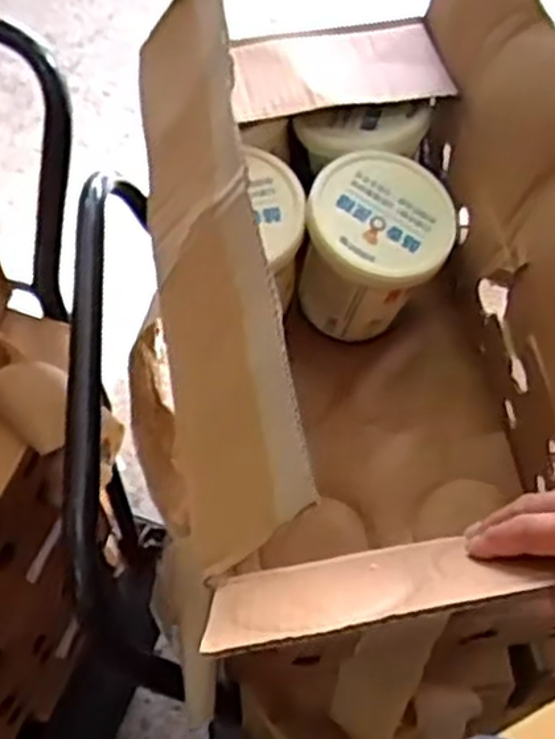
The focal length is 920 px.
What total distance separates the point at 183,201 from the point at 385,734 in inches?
17.54

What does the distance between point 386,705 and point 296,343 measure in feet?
1.044

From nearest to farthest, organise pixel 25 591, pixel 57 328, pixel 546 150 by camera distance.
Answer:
pixel 546 150, pixel 57 328, pixel 25 591

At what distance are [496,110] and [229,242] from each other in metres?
0.260

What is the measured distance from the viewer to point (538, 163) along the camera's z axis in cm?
66.5

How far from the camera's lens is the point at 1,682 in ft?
3.312

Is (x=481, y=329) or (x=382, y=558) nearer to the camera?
(x=382, y=558)

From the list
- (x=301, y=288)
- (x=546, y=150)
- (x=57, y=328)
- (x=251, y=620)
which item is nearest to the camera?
(x=251, y=620)

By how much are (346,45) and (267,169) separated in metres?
0.156

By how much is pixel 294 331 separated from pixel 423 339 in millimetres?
118

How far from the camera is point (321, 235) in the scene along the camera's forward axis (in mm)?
717

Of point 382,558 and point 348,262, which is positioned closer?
point 382,558

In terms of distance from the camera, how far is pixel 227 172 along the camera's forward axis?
625mm

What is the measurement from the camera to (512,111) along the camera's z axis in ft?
2.287

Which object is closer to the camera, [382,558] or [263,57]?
[382,558]

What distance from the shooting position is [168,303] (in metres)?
0.680

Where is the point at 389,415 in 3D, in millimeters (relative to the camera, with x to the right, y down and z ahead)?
(94, 39, 769)

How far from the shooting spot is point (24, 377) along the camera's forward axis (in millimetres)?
815

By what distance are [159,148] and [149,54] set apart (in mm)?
91

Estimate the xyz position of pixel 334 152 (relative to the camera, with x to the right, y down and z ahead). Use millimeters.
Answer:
(48, -176, 768)

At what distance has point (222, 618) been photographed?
0.497m

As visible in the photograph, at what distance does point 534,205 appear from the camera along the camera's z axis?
0.663m

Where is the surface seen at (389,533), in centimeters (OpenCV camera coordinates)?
(9.1, 13.3, 73.6)
